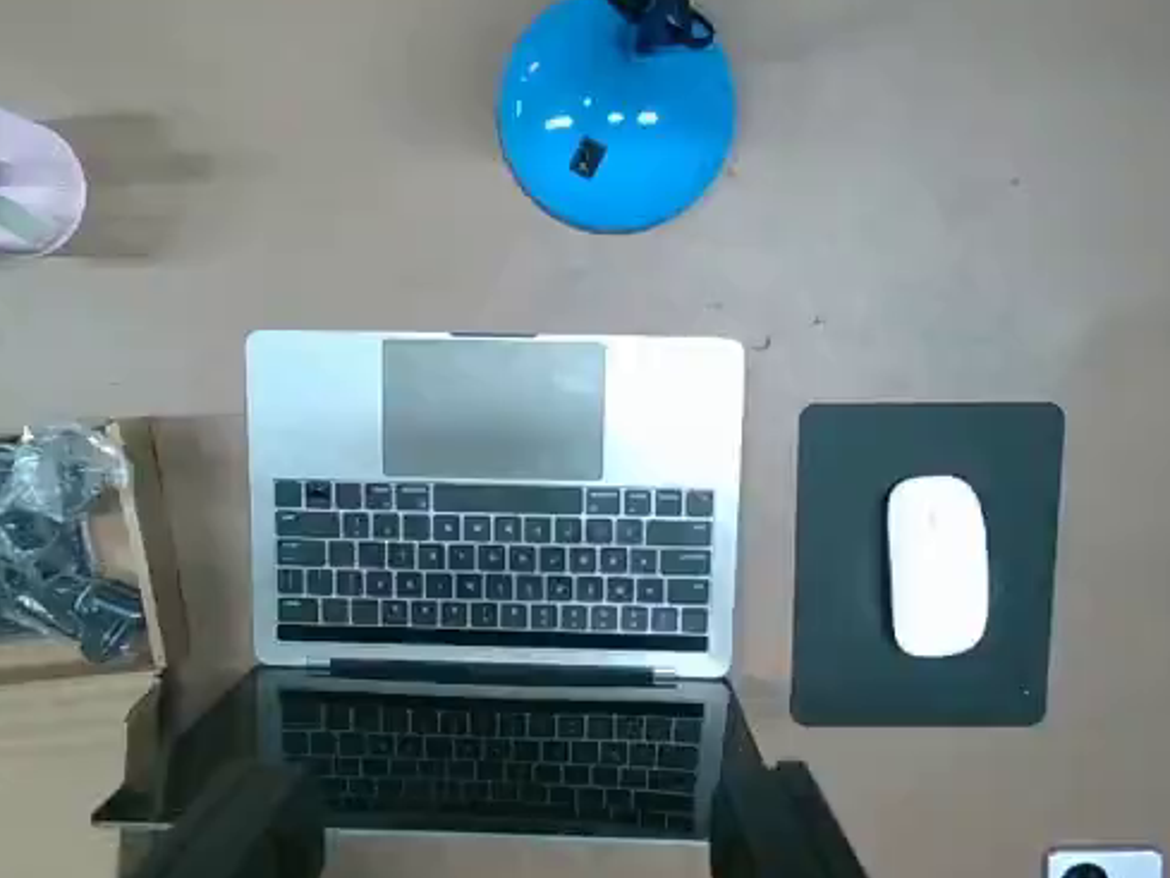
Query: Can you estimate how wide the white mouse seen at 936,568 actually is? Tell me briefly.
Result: 0.056 m
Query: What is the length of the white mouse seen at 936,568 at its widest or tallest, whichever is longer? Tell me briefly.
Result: About 0.113 m.
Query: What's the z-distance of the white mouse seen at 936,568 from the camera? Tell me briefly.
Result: 0.555 m, roughly.
